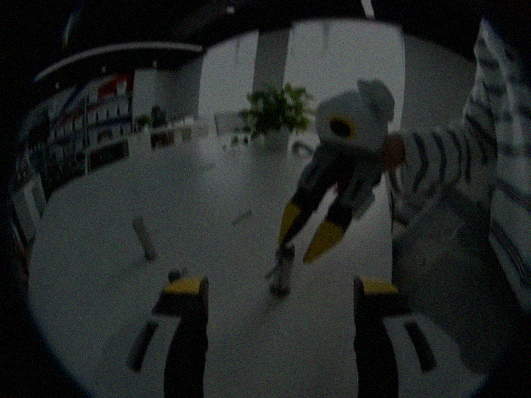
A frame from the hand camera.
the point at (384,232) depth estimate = 32 centimetres.
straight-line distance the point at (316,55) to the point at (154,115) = 311 centimetres.
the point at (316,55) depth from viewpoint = 189 centimetres.
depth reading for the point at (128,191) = 37 centimetres.
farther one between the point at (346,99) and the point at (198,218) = The point at (198,218).
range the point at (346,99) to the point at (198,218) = 30 centimetres.
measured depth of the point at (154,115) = 253 centimetres.
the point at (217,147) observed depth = 86 centimetres.
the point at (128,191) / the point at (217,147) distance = 57 centimetres.
